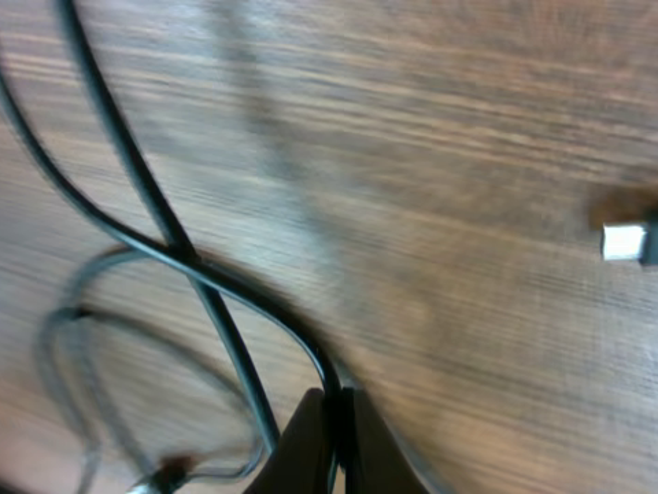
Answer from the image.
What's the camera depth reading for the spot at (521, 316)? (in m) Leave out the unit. 0.101
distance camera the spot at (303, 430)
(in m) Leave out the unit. 0.072
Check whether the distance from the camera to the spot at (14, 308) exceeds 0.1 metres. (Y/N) Y
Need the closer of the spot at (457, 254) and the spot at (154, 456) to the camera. spot at (457, 254)
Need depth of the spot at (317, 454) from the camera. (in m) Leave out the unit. 0.065
